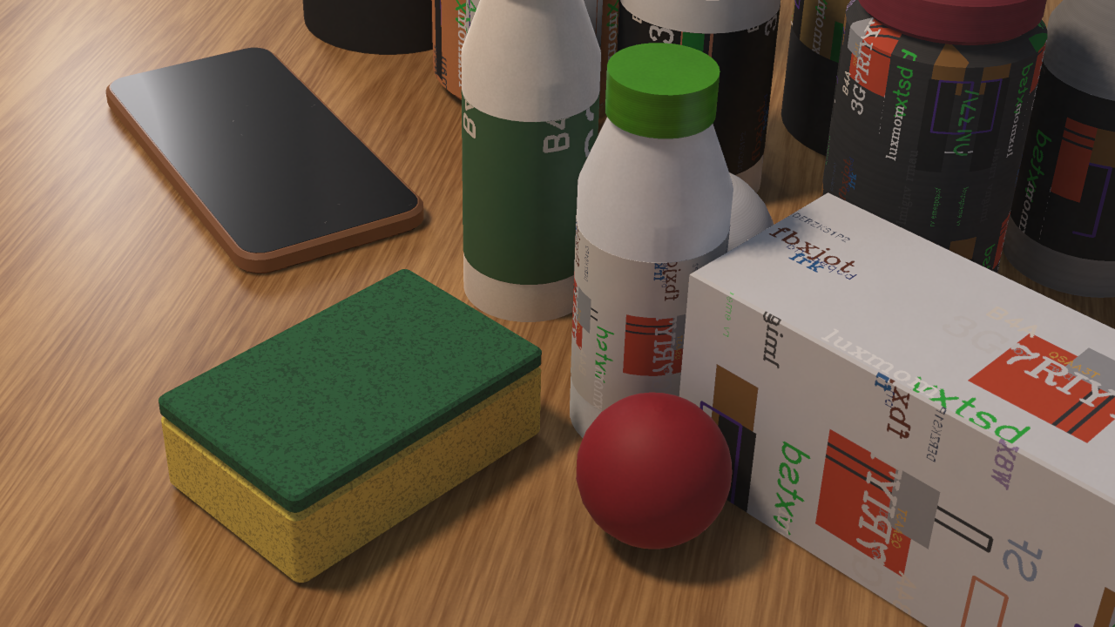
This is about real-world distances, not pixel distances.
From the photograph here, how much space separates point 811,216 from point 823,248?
17mm

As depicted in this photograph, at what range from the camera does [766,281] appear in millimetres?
454

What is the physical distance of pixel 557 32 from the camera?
1.646 feet

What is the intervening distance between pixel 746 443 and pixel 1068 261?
0.544 feet

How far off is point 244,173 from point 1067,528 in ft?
1.09

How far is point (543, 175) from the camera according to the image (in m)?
0.52

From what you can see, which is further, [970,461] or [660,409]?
[660,409]

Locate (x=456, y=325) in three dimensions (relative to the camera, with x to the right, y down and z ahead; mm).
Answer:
(-30, 3, 498)

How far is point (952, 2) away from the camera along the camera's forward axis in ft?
1.58

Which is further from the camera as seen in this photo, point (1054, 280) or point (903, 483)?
point (1054, 280)

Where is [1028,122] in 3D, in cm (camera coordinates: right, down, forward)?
(14.5, -5.9, 51.8)

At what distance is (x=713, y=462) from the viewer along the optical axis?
44.9 cm

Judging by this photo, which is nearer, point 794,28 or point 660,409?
point 660,409

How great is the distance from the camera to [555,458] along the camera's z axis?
1.640 ft

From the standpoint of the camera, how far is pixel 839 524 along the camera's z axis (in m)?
0.46

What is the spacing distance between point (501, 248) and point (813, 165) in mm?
158

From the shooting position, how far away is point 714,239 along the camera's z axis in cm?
46.4
